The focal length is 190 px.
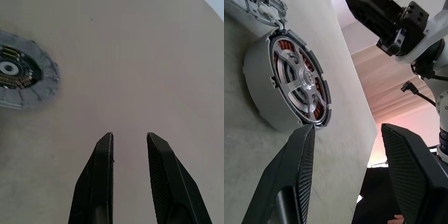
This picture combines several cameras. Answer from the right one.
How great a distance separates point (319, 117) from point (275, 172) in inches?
4.99

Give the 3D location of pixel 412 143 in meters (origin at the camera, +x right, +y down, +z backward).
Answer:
(0.030, 0.012, -0.074)

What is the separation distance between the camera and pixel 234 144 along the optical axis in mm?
115

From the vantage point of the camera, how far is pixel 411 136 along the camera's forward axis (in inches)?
3.11

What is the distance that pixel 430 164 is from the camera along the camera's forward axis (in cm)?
6.5

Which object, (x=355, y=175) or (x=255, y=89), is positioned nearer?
(x=255, y=89)

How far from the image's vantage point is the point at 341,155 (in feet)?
0.916

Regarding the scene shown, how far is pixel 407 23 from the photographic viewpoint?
0.201 metres

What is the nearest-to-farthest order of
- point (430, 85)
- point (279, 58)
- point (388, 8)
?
point (279, 58) → point (388, 8) → point (430, 85)

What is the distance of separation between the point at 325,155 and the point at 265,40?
5.89 inches

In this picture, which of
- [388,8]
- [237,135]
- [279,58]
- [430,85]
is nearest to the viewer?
[237,135]

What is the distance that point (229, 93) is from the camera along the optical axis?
12.4 centimetres

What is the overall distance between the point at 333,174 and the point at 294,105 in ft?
0.421

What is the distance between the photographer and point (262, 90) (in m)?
0.131

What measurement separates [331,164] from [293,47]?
0.150m

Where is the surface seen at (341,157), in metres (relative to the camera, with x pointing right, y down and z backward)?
(0.009, 0.068, -0.278)

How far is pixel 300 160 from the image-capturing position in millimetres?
67

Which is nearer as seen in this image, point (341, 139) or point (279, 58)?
point (279, 58)

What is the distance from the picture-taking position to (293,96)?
148 mm

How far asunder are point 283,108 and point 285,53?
5.2 centimetres

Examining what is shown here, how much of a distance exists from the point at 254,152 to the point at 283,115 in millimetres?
34

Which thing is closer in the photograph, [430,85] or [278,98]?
[278,98]

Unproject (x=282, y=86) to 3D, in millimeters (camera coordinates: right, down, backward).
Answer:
(-40, -19, -136)
